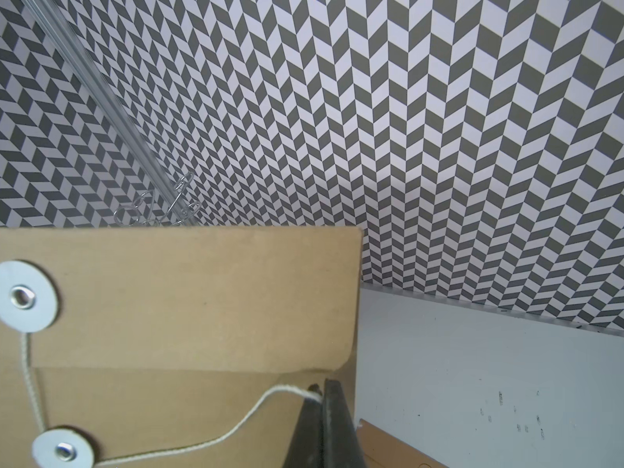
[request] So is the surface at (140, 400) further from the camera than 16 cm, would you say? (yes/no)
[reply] No
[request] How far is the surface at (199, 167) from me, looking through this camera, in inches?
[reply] Approx. 25.0 in
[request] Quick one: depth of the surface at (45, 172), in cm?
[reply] Approx. 50.6 cm
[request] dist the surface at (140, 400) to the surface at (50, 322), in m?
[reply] Approx. 0.043 m
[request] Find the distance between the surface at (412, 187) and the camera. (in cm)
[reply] Approx. 45.2 cm
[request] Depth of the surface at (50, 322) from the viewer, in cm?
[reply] Approx. 9.2 cm
